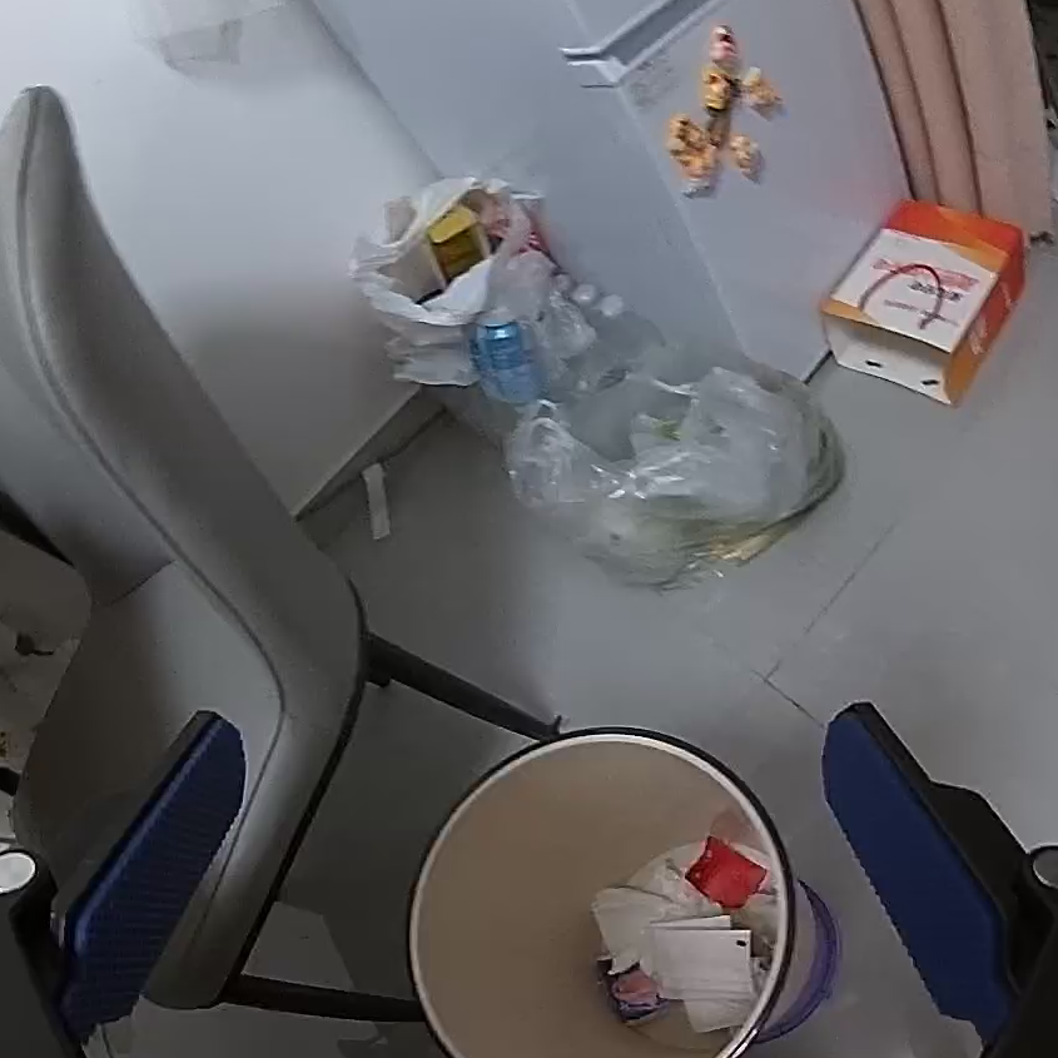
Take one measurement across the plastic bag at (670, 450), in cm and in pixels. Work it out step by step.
Real span ~ 26.1 cm
Opposite edges: (635, 370), (718, 560)
Span in the image = sqrt((718 - 635)**2 + (560 - 370)**2) = 207 px
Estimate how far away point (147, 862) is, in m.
0.079
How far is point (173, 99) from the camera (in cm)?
91.1
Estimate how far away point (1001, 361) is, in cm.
91.0
